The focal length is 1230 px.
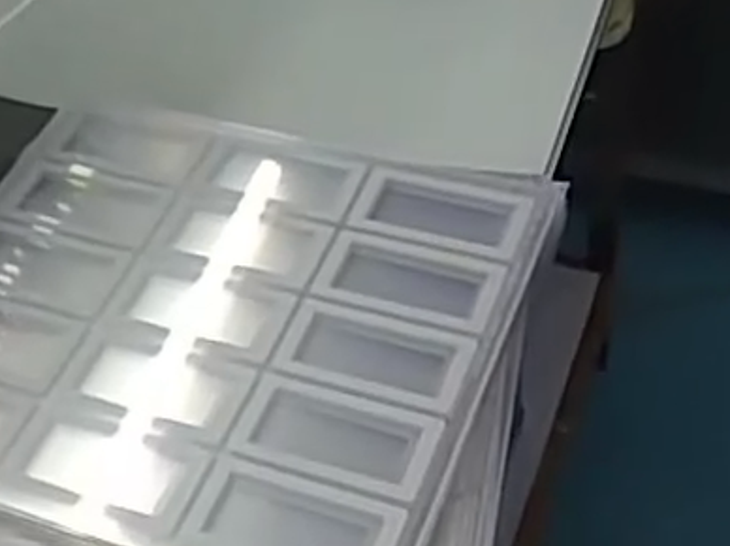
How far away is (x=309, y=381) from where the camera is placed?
52.0cm

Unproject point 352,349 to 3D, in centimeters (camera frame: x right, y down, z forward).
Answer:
(-0.5, 3.3, 53.3)

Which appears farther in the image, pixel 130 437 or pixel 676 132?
pixel 676 132

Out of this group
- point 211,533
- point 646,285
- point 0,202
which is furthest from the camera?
point 646,285

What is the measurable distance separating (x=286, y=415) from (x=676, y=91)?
1096 millimetres

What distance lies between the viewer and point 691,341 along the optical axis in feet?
4.977

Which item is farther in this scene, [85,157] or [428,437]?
[85,157]

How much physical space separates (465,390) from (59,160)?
0.833 ft

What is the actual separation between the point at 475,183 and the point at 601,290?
0.901 metres

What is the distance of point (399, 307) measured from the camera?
1.797 ft

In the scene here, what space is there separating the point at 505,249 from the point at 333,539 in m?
0.162

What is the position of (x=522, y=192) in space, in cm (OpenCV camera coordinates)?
(7.5, -3.8, 58.5)

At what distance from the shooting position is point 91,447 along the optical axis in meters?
0.510

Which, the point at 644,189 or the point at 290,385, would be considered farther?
the point at 644,189

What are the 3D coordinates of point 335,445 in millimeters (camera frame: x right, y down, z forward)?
(-12, 70, 501)

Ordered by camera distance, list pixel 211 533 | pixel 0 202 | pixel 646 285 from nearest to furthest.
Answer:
pixel 211 533 < pixel 0 202 < pixel 646 285

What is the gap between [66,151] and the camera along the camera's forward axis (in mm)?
637

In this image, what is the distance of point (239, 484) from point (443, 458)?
0.081m

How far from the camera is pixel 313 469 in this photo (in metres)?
0.492

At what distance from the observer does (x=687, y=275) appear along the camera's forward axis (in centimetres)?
152.5

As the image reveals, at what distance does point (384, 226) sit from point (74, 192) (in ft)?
0.527

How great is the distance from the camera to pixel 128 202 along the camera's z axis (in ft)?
2.041

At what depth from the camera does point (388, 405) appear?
0.511 meters
